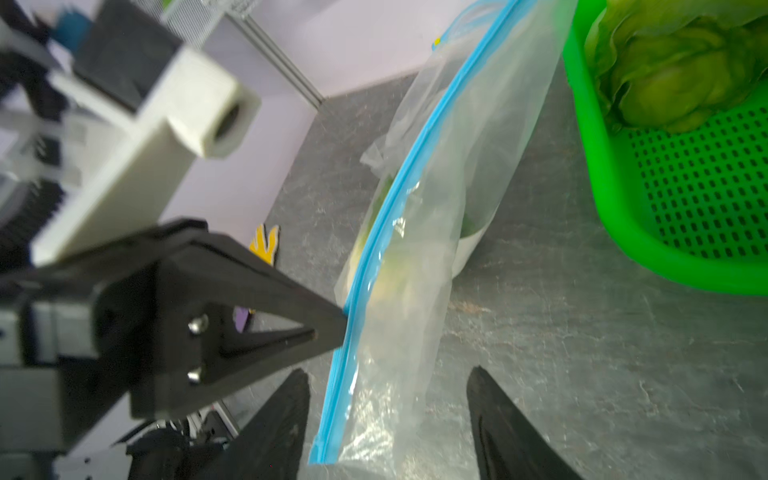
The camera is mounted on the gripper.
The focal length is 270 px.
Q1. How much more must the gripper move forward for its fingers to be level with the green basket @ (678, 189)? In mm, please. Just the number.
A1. 177

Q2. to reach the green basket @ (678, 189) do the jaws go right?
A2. yep

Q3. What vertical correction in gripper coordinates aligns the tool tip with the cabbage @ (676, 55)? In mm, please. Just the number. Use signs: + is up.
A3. 110

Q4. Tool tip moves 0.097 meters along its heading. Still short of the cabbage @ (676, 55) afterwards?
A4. yep

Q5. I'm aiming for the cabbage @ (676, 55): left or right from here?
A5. right

